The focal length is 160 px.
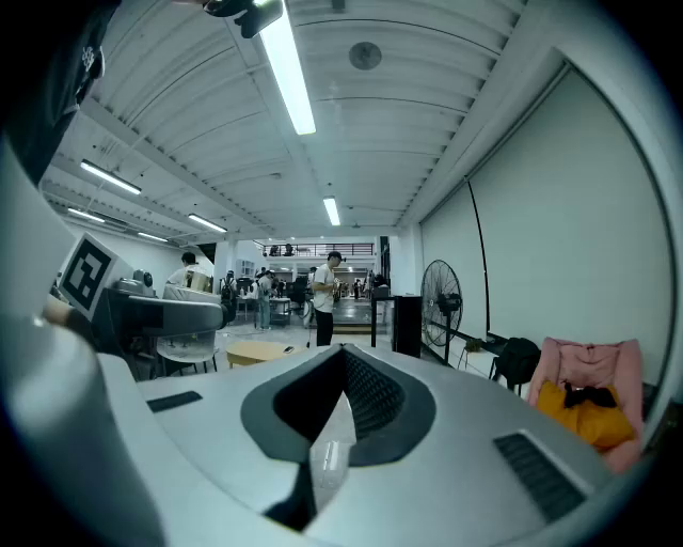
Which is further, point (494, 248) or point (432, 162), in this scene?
point (432, 162)

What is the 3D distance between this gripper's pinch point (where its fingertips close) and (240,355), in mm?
1927

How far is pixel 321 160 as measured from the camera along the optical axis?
2030 millimetres

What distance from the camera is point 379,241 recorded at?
524.1 cm

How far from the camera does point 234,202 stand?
9.780ft

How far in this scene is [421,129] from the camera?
141.5 centimetres

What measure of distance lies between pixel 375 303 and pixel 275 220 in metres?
3.524

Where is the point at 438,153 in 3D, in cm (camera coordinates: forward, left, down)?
(173.3, -125.0, -152.2)

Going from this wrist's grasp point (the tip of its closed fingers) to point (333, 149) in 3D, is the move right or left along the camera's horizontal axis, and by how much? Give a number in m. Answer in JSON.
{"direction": "left", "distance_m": 0.142}

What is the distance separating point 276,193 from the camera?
2.821m

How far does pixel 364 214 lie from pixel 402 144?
218.9 cm

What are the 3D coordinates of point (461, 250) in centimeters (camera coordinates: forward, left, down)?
(201.7, -166.6, -22.8)

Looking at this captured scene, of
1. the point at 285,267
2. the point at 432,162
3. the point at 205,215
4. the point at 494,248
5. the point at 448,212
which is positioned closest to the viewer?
the point at 494,248

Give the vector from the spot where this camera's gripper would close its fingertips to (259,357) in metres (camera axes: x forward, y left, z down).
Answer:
(1.323, 0.874, 0.887)

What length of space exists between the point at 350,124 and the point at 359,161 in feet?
2.105

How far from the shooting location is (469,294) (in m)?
1.863

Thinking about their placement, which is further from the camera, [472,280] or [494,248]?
[472,280]

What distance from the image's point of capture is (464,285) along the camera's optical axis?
1957 mm

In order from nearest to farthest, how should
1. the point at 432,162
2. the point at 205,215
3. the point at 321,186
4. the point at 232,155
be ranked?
the point at 232,155 < the point at 432,162 < the point at 321,186 < the point at 205,215

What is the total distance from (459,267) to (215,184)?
425.8 centimetres

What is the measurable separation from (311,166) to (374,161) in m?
0.909

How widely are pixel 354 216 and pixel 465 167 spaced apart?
2772 mm

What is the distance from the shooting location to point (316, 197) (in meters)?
2.816

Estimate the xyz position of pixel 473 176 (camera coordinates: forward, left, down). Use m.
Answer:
(1.569, -1.623, -1.136)

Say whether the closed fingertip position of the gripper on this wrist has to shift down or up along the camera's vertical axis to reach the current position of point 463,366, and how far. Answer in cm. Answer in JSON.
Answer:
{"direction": "down", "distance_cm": 116.1}

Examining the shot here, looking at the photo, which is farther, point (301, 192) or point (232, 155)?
point (301, 192)

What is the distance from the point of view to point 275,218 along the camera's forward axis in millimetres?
3986
